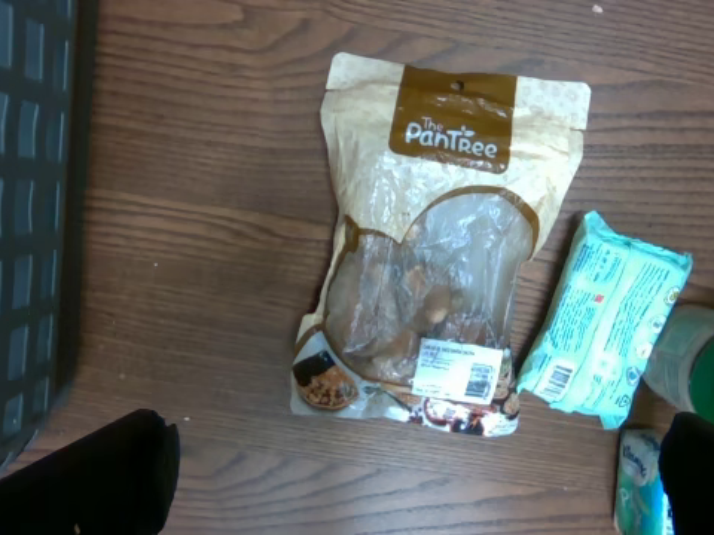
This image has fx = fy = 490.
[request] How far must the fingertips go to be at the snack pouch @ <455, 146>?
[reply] 21.3 cm in a straight line.
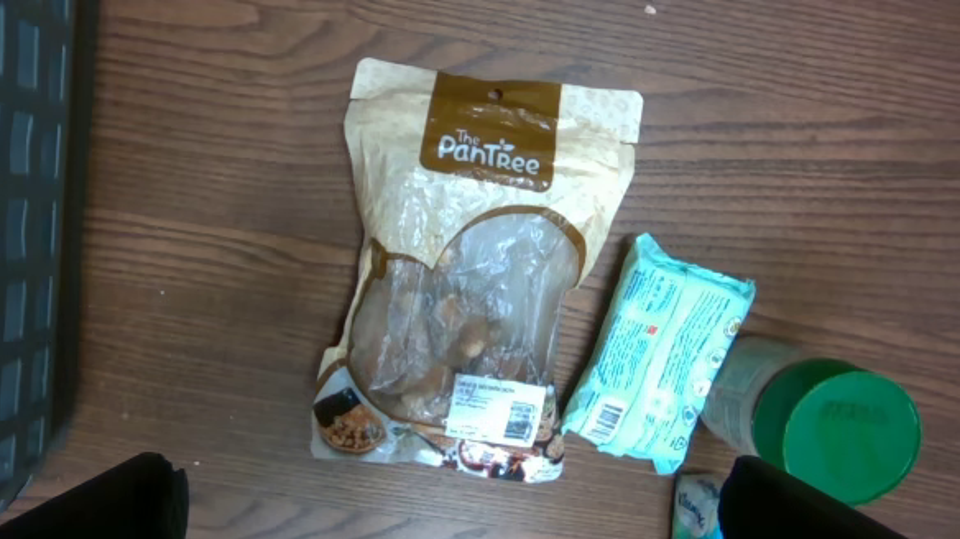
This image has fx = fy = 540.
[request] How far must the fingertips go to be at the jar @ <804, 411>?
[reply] 22.5 cm in a straight line.
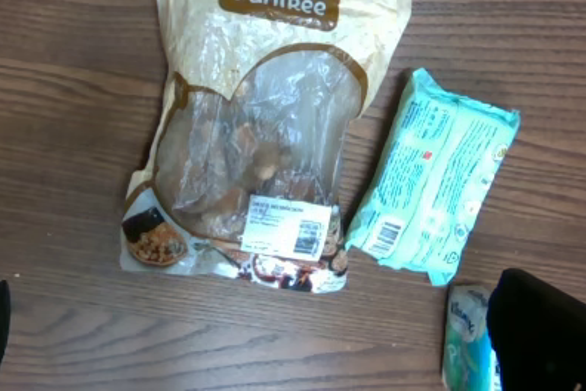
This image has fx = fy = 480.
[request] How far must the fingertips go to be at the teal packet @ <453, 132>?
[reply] 24.1 cm in a straight line.
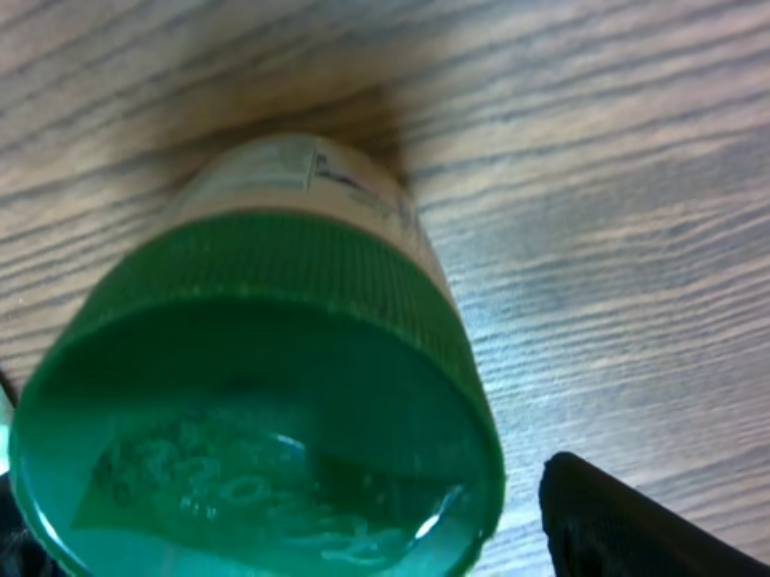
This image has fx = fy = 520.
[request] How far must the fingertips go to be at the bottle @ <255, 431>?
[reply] 3.8 cm in a straight line.
